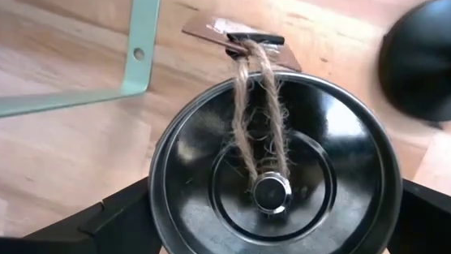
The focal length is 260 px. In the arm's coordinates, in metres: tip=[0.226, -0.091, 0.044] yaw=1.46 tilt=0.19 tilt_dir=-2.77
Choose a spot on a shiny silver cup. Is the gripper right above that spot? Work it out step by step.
Shiny silver cup: pixel (274, 180)
Where the gripper would land: (274, 176)
Offset right in the image ≈ 0.000 m
Offset up in the image ≈ 0.009 m
Image right, in the arm's axes = (cos(yaw), sin(yaw)) = (cos(1.46), sin(1.46)) = (0.111, 0.994)
Image up, in the arm's axes = (-sin(yaw), cos(yaw)) = (-0.994, 0.111)
Move = offset right · image right + offset up · image up = 0.000 · (0.111, 0.994) + 0.009 · (-0.994, 0.111) = (-0.009, 0.001) m
Goal = tip + move = (0.226, -0.091) + (-0.009, 0.001) = (0.217, -0.090) m
Distance to move = √((-0.009)² + 0.001²) = 0.009 m
Lined up (within 0.02 m)? 0.009 < 0.02, so yes
